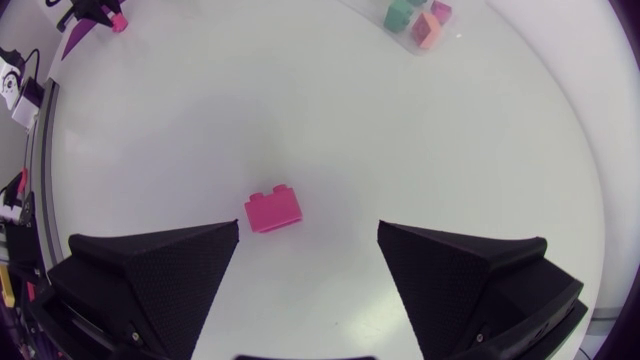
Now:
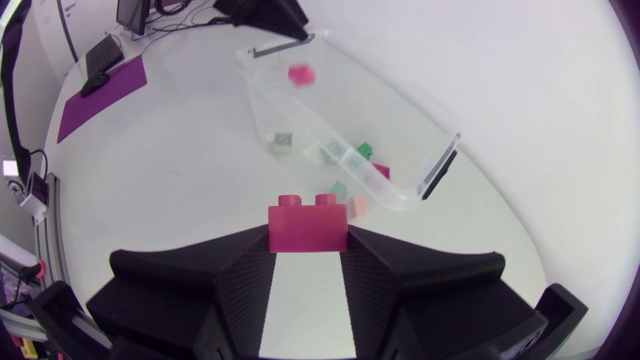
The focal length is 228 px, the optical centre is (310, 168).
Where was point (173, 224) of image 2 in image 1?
[179, 59]
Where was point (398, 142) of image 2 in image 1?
out of view
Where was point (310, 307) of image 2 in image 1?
[383, 145]
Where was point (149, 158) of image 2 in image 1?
[159, 16]
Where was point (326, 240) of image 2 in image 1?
moved
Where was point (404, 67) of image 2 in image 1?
out of view
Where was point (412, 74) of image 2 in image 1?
out of view
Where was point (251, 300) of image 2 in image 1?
on the gripper
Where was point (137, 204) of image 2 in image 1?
[138, 57]
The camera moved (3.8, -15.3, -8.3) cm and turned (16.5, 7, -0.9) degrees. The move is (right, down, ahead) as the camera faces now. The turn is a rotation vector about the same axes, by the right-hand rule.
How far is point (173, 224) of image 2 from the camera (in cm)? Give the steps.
In image 1: (179, 59)
Lens distortion: too large to triangulate
Depth by eye ≈ 29.9 cm
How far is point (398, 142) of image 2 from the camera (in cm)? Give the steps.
In image 1: out of view, so can't triangulate
Depth by eye ≈ 34.6 cm
